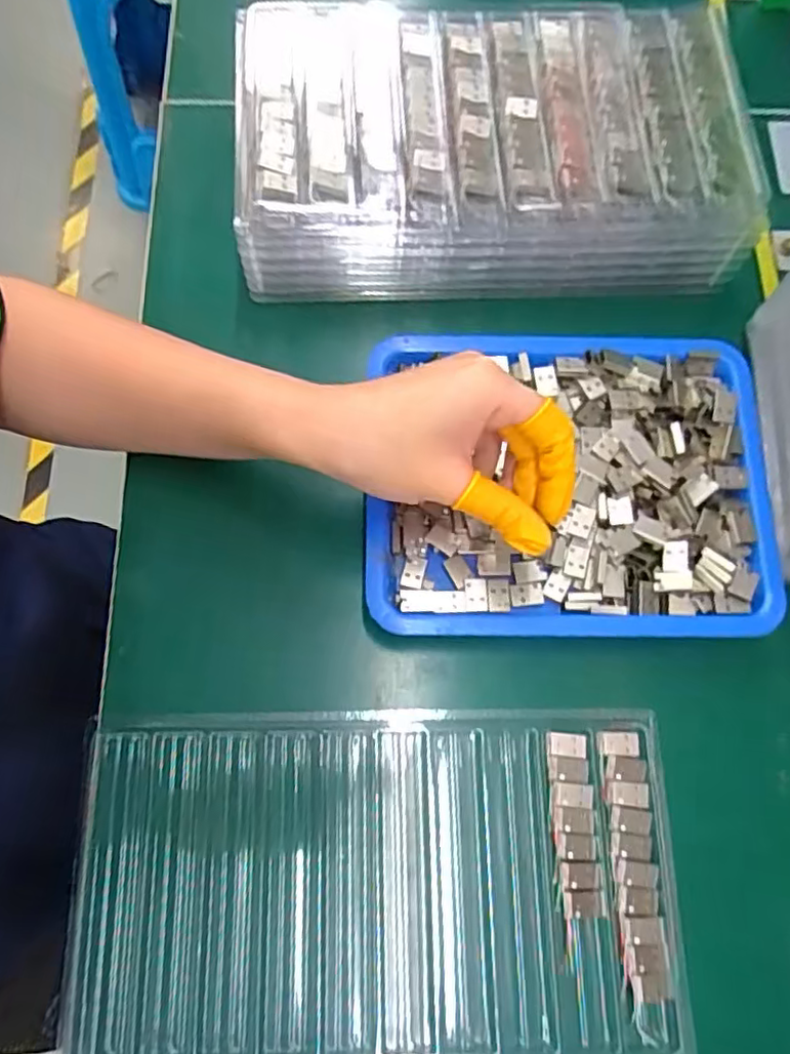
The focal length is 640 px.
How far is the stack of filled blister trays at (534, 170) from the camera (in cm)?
38.0
